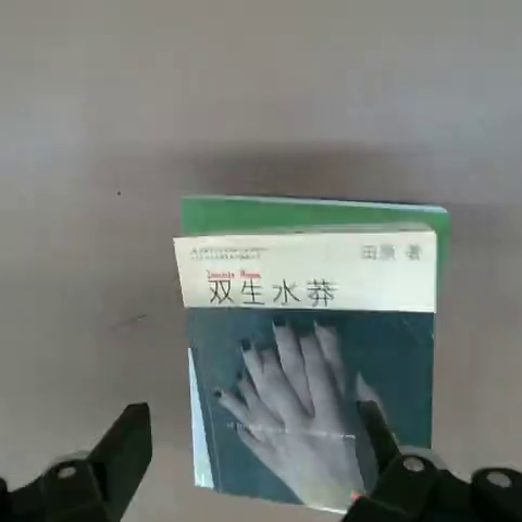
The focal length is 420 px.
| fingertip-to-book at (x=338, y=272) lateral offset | Right: 0.045 m. |
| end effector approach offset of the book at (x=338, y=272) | 0.109 m. |
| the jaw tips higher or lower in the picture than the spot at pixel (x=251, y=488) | Higher. |
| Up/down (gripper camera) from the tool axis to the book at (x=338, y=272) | Up. |
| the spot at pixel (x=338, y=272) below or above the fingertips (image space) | Above. |
